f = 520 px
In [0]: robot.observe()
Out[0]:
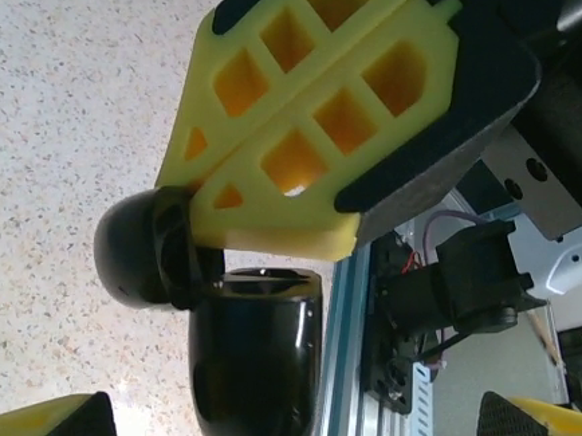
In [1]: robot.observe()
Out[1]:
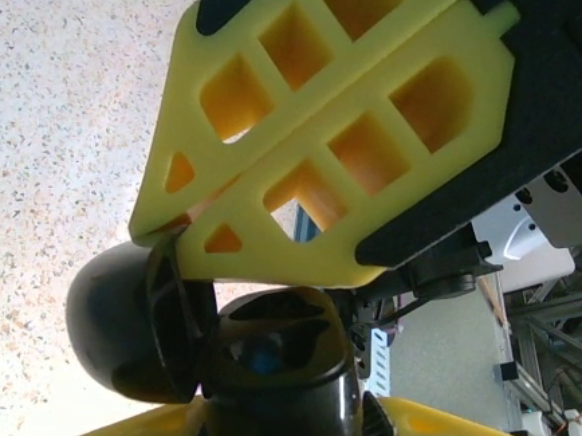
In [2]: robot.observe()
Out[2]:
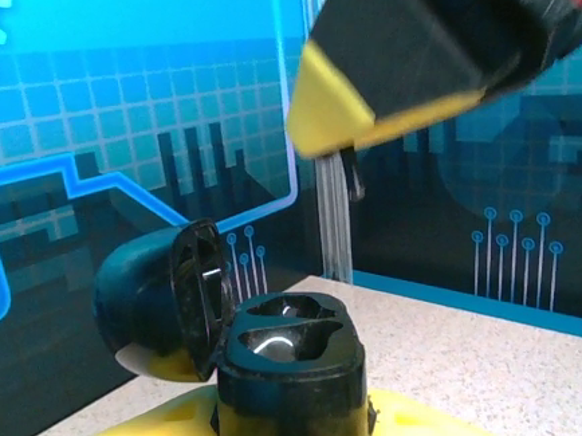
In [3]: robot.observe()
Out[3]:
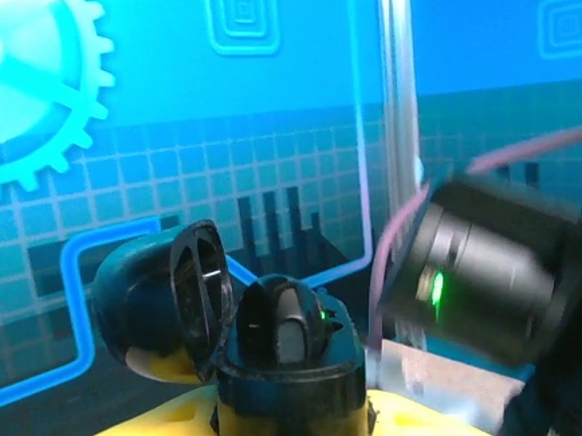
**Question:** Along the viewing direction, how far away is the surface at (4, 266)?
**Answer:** Roughly 512 mm.

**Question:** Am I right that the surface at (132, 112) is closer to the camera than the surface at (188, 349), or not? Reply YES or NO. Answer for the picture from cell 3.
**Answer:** NO

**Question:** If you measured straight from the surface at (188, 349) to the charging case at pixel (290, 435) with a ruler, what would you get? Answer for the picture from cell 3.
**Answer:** That's roughly 25 mm.

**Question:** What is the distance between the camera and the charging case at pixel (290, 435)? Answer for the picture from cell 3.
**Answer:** Maybe 62 mm.

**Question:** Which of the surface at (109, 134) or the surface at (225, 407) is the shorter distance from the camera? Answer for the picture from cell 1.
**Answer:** Should be the surface at (225, 407).

